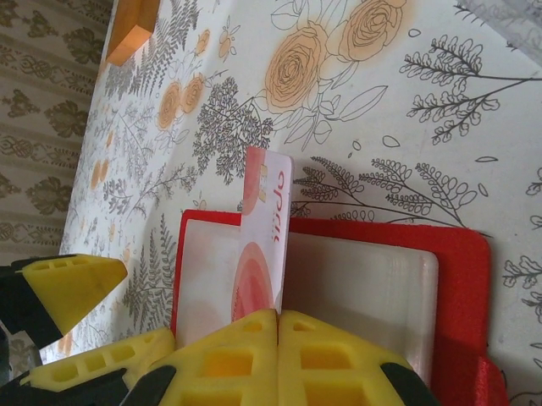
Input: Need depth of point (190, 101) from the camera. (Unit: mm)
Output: Point (190, 101) sits about 234 millimeters away.
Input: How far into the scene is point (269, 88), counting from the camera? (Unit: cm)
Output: Estimated at 16.4 centimeters.
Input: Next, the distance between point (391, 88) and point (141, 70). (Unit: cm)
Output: roughly 31.3 centimeters
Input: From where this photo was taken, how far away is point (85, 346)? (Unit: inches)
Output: It's 12.7 inches away.
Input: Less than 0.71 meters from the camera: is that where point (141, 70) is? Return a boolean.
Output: True
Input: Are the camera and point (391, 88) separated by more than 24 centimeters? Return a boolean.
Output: False
